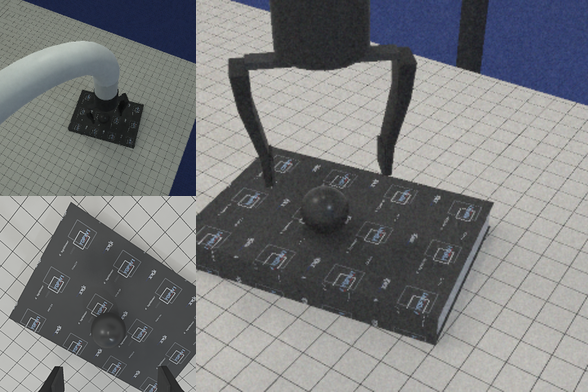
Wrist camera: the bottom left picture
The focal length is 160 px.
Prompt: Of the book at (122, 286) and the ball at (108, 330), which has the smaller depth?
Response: The ball.

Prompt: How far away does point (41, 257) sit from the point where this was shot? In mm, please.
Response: Roughly 189 mm.

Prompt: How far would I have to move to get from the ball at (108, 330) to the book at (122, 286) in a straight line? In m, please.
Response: Roughly 0.057 m.

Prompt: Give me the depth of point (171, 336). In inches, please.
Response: Roughly 7.9 in.

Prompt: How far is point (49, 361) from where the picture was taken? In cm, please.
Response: Roughly 24.8 cm.

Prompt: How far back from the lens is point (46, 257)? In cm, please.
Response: Roughly 18.9 cm.

